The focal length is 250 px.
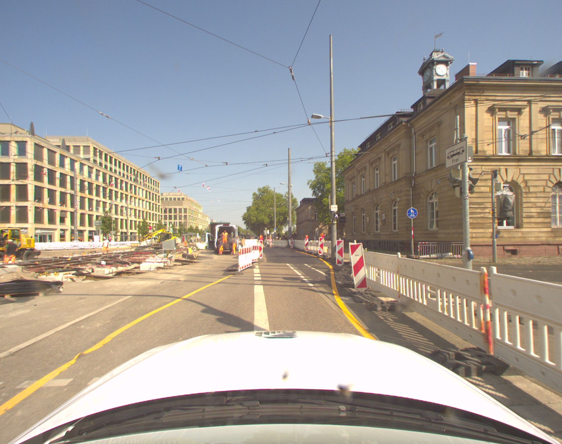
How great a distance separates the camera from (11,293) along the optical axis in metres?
6.07

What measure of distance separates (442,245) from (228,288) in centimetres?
1346

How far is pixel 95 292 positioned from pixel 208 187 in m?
15.0

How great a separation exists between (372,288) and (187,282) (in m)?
5.60

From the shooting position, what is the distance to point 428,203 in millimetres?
18934

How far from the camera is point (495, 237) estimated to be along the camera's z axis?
1308 centimetres

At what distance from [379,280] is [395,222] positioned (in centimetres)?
1841

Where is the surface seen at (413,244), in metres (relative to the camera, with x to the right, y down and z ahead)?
(10.45, 1.81, 20.26)

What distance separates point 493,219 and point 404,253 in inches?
208

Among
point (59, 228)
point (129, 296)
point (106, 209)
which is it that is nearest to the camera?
point (129, 296)

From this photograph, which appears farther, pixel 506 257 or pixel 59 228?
pixel 59 228

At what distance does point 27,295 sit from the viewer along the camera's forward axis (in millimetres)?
6190

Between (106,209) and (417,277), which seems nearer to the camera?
(417,277)

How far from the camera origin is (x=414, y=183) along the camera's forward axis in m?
20.2

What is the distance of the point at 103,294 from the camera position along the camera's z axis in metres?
6.33

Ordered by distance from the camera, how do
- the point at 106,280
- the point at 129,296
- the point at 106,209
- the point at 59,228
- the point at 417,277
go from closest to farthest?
the point at 417,277, the point at 129,296, the point at 106,280, the point at 59,228, the point at 106,209

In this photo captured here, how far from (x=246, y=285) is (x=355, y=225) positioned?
25.4 m

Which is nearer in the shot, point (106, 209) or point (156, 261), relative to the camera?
point (156, 261)

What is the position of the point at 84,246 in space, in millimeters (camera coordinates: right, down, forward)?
(-29325, 3688, 36490)

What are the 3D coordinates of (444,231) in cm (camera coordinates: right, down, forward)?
(1077, 66, 1706)

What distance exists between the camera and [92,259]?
1878 cm

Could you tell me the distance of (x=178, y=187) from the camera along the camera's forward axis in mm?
19151

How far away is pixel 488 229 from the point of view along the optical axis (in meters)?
15.3
